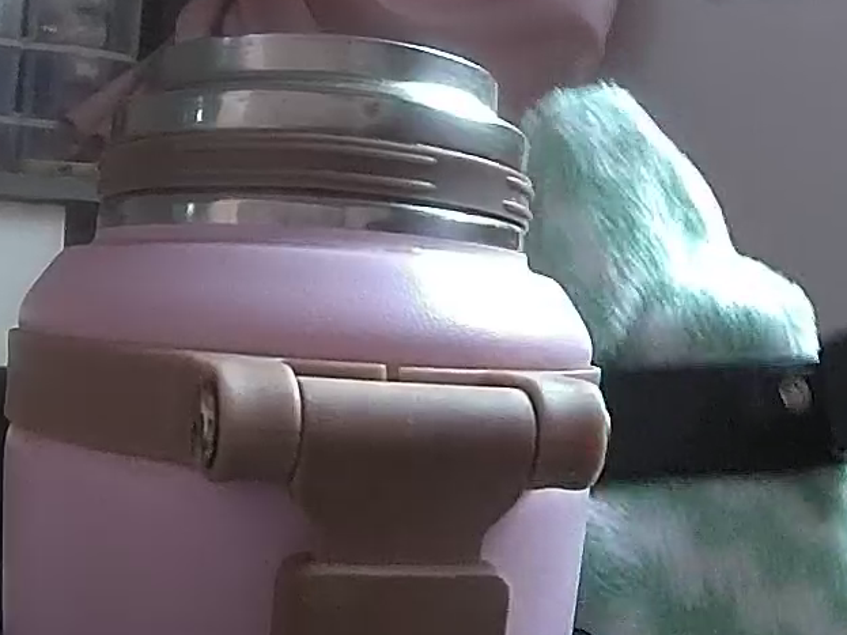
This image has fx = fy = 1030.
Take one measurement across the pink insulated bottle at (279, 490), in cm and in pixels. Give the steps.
Real size ~ 6.0 cm
Edge pixels: (4, 490), (583, 490)
Apparent size = 583 - 4 = 579 px
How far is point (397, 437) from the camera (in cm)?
9.0
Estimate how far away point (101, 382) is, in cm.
9.5
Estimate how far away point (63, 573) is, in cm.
9.9
